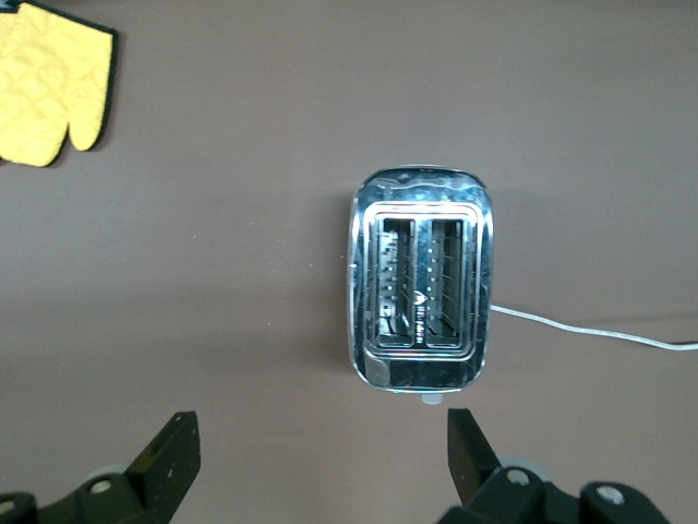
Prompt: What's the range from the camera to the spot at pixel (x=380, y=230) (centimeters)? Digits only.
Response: 45.4

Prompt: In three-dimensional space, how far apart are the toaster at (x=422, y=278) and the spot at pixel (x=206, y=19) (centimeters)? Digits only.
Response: 50.6

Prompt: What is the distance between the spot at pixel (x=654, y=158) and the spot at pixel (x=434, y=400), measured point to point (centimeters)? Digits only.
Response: 48.4

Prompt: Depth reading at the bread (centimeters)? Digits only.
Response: No bread visible.

